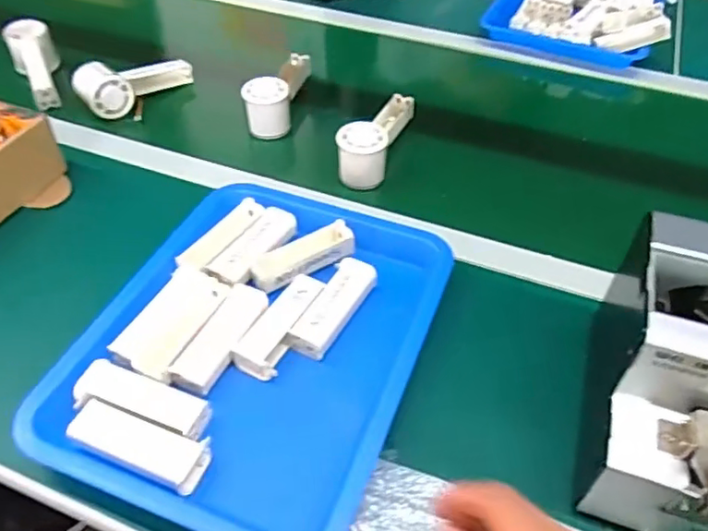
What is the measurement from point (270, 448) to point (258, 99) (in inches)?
17.76

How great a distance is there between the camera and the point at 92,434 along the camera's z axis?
0.45 metres

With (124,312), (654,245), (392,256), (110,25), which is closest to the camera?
(654,245)

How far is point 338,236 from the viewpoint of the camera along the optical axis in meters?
0.58

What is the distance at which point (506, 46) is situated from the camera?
978mm

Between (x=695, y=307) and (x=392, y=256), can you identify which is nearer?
(x=695, y=307)

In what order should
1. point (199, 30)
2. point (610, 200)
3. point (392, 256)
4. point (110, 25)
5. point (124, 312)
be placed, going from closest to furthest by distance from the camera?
point (124, 312)
point (392, 256)
point (610, 200)
point (199, 30)
point (110, 25)

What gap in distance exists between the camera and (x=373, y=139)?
67.4cm

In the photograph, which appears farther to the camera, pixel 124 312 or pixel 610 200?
pixel 610 200

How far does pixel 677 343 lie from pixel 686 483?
8.8 cm

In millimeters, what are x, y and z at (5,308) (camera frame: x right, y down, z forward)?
(-373, 46, 636)

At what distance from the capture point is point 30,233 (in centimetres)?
65.8

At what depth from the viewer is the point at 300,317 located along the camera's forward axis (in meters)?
0.52

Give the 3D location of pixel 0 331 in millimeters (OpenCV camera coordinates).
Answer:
(-375, 70, 630)

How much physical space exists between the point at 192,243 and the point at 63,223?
0.652 ft

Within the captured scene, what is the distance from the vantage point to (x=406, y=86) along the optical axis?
146.2 centimetres

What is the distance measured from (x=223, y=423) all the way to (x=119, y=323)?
0.417 feet

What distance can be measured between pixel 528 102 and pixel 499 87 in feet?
0.24

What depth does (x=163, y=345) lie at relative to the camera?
496 millimetres

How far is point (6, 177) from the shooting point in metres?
0.64

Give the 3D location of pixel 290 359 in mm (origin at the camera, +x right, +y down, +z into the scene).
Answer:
(-55, 81, 508)

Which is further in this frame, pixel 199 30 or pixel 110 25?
pixel 110 25

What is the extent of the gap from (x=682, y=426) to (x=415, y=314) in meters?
0.22
